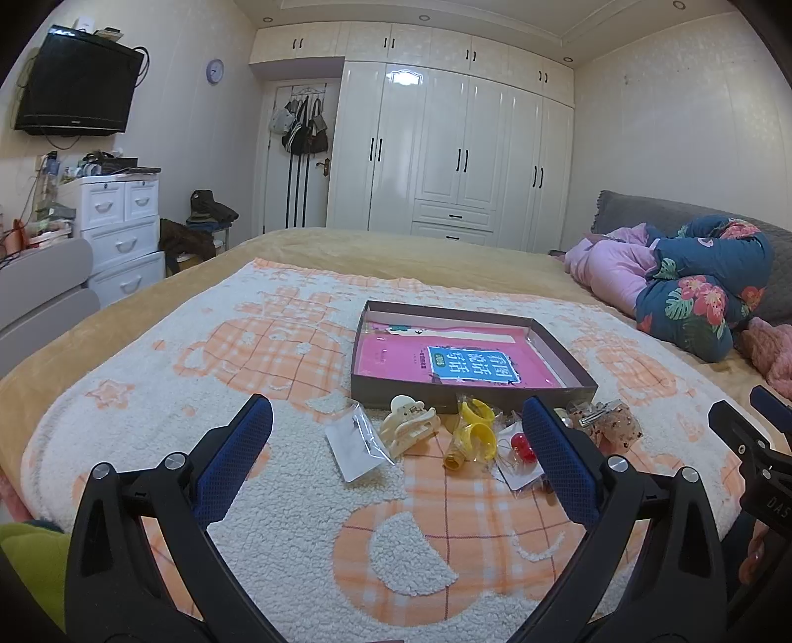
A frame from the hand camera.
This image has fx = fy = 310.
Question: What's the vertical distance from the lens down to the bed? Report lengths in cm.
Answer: About 19.7 centimetres.

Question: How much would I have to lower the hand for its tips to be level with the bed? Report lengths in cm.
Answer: About 11.8 centimetres.

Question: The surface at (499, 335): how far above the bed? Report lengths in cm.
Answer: About 0.0 centimetres.

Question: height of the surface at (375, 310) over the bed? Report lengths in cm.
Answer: About 1.9 centimetres.

